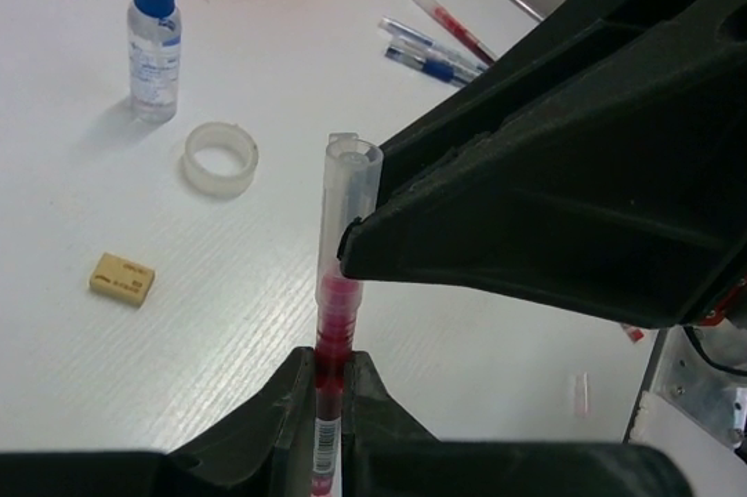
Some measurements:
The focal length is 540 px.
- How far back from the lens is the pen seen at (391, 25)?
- 501 millimeters
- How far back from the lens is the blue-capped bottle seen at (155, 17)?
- 310 millimeters
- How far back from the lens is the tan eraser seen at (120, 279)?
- 325 millimeters
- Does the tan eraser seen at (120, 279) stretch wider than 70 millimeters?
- no
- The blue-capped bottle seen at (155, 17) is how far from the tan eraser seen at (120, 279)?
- 155 millimeters
